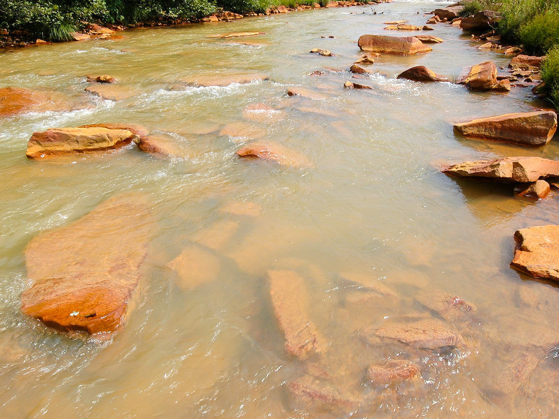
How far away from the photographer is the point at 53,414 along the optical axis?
235 centimetres

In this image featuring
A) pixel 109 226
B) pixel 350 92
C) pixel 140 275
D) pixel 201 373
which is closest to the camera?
pixel 201 373

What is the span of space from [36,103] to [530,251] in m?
8.78

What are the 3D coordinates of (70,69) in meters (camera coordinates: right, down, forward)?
(-5.87, -3.92, 10.49)

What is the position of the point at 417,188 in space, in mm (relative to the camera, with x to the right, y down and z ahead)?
(1779, -272, 4950)

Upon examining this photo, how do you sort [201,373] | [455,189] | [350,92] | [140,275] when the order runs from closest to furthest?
1. [201,373]
2. [140,275]
3. [455,189]
4. [350,92]

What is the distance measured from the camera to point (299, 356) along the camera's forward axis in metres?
2.73

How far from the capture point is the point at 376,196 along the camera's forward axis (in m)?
4.73

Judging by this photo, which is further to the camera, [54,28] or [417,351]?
[54,28]

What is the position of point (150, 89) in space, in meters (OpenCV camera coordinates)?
(-3.05, -2.84, 8.91)

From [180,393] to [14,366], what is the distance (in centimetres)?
123

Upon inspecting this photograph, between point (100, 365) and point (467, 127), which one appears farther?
point (467, 127)

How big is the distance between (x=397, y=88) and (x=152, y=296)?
26.1 ft

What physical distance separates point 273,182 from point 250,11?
2260cm

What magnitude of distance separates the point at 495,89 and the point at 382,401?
342 inches

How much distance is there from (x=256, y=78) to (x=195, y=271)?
7.40 meters

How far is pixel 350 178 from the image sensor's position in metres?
5.16

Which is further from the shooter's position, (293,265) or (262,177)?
(262,177)

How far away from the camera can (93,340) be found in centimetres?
281

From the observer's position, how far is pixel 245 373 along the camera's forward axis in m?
2.64

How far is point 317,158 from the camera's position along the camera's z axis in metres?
5.71

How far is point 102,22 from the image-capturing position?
17465 mm

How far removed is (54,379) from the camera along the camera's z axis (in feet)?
8.35
